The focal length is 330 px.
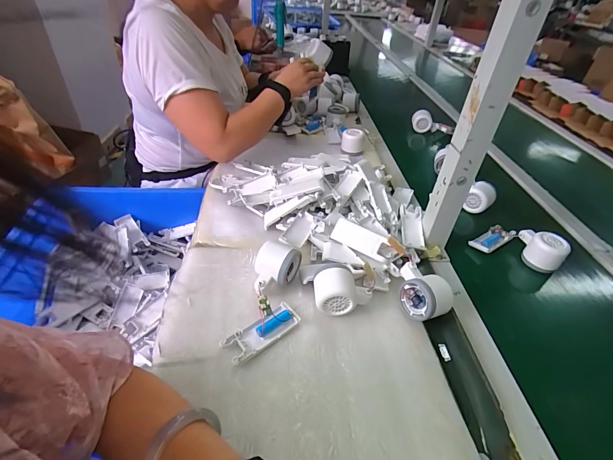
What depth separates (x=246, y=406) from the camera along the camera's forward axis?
14.52 inches

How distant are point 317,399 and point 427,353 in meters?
0.156

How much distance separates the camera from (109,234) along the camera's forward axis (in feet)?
2.506

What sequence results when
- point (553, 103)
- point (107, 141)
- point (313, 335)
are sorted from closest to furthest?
1. point (313, 335)
2. point (553, 103)
3. point (107, 141)

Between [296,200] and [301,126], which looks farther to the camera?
[301,126]

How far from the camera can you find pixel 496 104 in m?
0.453

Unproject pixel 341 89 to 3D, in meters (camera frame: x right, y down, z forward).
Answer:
(0.124, -0.498, 1.163)

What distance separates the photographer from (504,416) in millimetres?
375

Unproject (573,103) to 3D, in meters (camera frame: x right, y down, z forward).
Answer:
(0.990, -0.471, 1.221)

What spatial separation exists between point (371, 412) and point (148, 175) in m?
0.752

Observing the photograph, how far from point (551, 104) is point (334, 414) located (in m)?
1.524

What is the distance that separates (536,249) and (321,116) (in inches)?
26.50

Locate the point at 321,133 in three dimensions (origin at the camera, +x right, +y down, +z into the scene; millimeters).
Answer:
(43, -276, 946)

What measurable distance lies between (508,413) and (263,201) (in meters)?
0.467

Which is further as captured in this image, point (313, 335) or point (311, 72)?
point (311, 72)

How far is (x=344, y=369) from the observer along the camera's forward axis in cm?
41.2

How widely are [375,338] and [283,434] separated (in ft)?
0.545

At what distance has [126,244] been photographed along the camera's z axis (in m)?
0.750

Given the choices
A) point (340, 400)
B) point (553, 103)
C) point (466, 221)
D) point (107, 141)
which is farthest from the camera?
point (107, 141)

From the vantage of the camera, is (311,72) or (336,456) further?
(311,72)

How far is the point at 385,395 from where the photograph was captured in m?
0.385

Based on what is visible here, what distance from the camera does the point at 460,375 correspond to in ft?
1.366

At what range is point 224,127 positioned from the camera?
0.659 m
